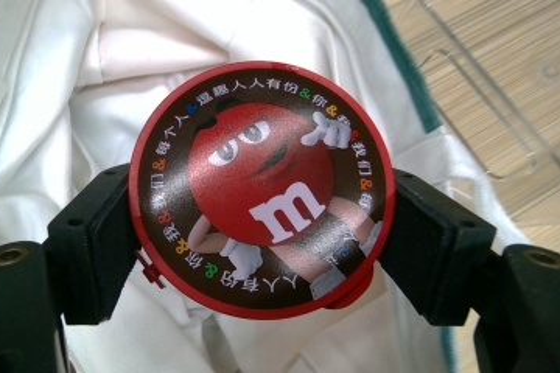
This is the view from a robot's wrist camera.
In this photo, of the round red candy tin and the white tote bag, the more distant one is the white tote bag.
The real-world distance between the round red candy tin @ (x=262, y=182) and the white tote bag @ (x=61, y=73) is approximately 6.7in.
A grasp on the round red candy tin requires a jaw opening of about 2.7in.
